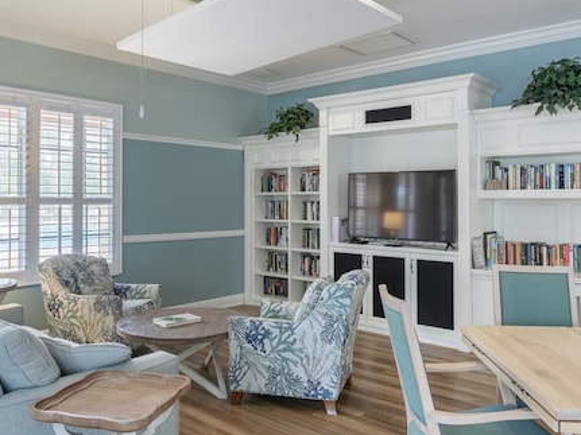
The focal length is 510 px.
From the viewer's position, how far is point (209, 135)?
6.18m

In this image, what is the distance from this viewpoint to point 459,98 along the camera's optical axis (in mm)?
4650

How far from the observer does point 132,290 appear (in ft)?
15.4

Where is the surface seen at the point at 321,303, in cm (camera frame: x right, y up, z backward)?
(20, -55, -332)

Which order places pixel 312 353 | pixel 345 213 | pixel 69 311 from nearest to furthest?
pixel 312 353, pixel 69 311, pixel 345 213

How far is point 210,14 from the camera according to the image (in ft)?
9.86

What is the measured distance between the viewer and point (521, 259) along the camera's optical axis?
15.5 feet

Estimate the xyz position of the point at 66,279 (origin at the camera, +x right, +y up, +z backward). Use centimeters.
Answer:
(-192, -53, -439)

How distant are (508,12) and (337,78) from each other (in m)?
2.25

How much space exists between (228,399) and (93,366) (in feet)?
4.94

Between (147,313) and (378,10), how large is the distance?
9.47 ft

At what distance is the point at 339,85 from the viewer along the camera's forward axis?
20.2 ft

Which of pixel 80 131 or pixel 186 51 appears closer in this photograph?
pixel 186 51

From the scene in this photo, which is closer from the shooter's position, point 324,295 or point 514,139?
point 324,295

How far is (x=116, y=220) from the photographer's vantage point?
5274 millimetres

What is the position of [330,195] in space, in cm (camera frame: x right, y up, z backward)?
(44, 24, -566)

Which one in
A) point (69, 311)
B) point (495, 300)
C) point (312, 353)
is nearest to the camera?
point (495, 300)

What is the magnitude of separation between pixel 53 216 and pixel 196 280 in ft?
6.06

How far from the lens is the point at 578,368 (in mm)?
1945

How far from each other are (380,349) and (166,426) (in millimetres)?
2739

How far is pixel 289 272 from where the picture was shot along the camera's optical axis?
20.6ft

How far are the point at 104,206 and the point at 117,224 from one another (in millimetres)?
227

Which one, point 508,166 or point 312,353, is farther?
point 508,166
